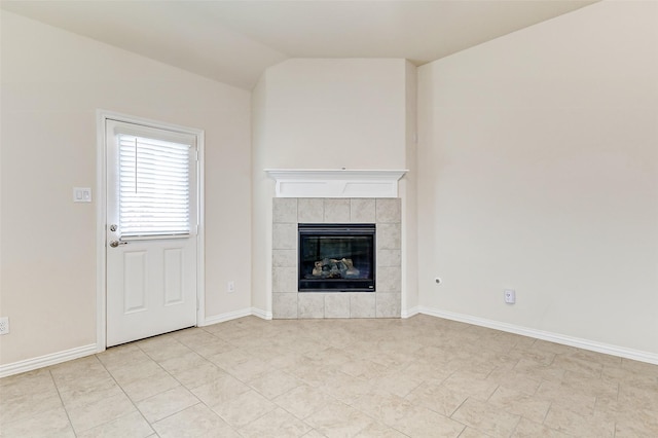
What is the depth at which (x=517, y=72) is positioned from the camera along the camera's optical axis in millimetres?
3025

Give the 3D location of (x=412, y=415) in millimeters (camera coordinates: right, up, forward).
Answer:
(462, -1085, 1805)

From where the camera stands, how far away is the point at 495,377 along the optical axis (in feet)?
7.29

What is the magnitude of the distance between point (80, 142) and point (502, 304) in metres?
4.00

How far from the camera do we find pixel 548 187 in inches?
114

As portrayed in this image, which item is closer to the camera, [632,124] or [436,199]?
[632,124]

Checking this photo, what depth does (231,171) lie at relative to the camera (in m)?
3.64

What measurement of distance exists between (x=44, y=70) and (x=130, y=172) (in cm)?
92

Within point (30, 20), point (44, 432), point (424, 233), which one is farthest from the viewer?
point (424, 233)

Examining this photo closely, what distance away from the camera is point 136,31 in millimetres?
2680

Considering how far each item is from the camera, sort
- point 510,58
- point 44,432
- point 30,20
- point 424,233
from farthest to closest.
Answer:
point 424,233 → point 510,58 → point 30,20 → point 44,432

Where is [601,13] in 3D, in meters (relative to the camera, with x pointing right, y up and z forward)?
(2.16, 1.62, 2.59)

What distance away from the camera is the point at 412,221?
3.68 metres

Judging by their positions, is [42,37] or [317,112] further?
[317,112]

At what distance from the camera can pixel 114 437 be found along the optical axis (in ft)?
5.42

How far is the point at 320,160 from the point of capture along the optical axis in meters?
3.52

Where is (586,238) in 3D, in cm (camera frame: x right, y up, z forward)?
(214, -16, 272)

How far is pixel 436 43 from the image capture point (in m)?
3.19

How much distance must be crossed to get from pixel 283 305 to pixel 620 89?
3.53 metres

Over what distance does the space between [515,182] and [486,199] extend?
300 mm

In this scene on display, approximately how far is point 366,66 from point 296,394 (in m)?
3.15

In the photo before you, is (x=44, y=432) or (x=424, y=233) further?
(x=424, y=233)

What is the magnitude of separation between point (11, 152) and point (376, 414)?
3042mm
